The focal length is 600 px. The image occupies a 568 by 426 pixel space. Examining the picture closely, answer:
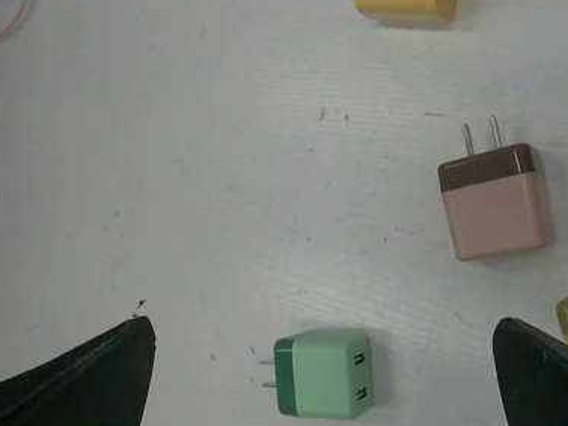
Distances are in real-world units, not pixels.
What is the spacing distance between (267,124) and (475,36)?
0.12 m

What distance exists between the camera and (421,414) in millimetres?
287

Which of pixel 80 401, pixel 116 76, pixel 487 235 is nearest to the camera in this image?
pixel 80 401

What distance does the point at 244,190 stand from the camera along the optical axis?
1.154ft

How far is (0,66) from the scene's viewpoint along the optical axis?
49.2 centimetres

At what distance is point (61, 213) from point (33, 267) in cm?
5.3

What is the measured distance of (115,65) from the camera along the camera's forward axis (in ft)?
1.37

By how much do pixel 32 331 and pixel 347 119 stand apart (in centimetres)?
30.9

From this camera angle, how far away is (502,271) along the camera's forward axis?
0.875 ft

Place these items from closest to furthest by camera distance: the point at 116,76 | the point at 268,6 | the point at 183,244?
the point at 268,6 < the point at 183,244 < the point at 116,76

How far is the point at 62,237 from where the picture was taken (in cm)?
44.7

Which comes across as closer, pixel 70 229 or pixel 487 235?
pixel 487 235

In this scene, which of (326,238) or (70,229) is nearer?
(326,238)

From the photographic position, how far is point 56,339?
45.1 centimetres

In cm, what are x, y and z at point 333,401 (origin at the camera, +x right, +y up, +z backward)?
(2.5, -9.3, -28.6)

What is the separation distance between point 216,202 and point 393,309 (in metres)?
0.13

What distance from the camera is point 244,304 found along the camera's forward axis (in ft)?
1.15

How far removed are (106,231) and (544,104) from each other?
0.29 metres

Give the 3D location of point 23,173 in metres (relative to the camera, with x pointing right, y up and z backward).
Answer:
(-0.200, 0.029, -0.475)

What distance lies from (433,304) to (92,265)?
252 mm

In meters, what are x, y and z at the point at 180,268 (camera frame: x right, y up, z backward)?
(-0.065, -0.036, -0.381)

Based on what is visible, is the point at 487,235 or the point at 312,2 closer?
the point at 487,235

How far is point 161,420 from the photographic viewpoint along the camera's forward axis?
388 millimetres
